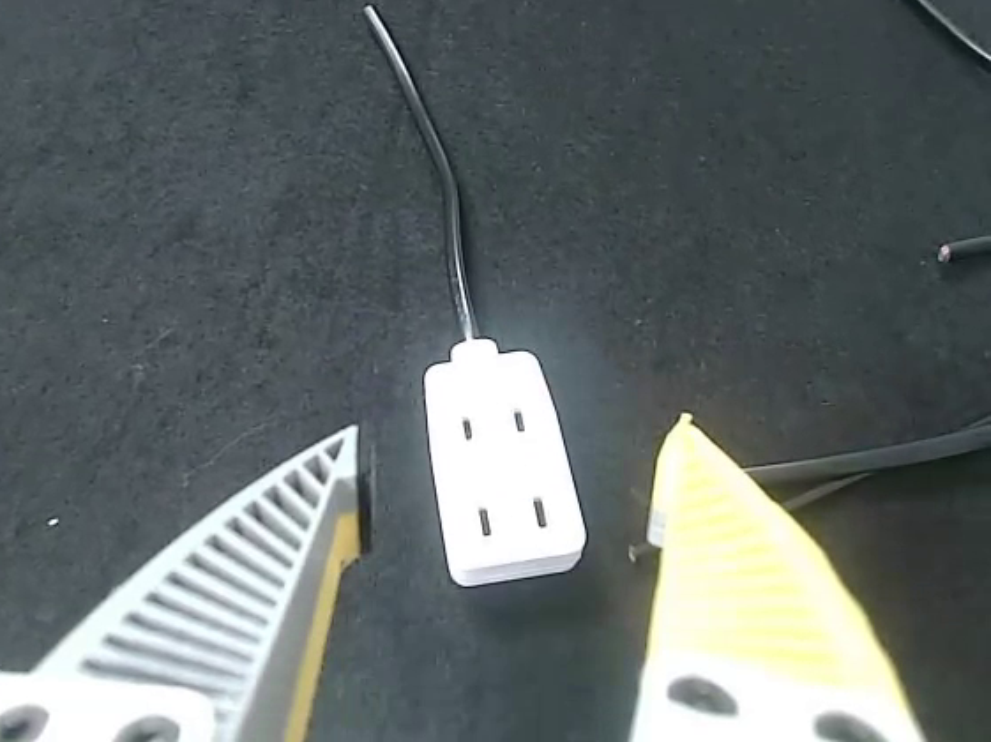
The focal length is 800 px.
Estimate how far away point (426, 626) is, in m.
0.177
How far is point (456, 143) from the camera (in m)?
0.237
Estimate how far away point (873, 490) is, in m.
0.187
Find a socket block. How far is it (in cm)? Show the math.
Location: (504, 474)
Opposite edges: (483, 339), (521, 578)
Size in the image = sqrt((521 - 483)^2 + (578 - 339)^2) = 242 px
True size ≈ 5.6 cm
Depth = focal length * true size / size in the image = 800 * 5.6 / 242 = 18.5 cm
